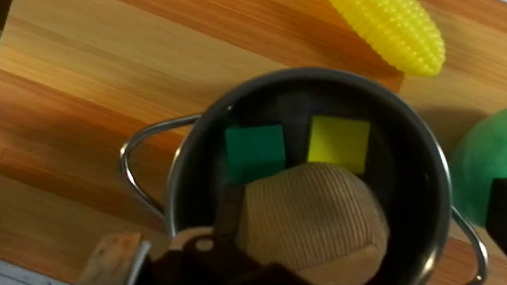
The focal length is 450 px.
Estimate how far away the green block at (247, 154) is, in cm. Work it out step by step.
Actual span ≈ 3.0 cm
Edge pixels: (224, 156), (285, 153)
Span in pixels = sqrt((285 - 224)^2 + (156 - 153)^2) = 61 px
Distance = focal length * actual span / span in pixels = 450 * 3.0 / 61 = 22.1 cm
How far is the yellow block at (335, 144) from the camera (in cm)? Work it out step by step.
Actual span ≈ 3.0 cm
Edge pixels: (309, 140), (367, 149)
Span in pixels = sqrt((367 - 309)^2 + (149 - 140)^2) = 59 px
Distance = focal length * actual span / span in pixels = 450 * 3.0 / 59 = 22.9 cm
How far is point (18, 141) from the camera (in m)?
0.276
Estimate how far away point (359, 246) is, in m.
0.193
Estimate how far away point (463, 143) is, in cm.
24.3
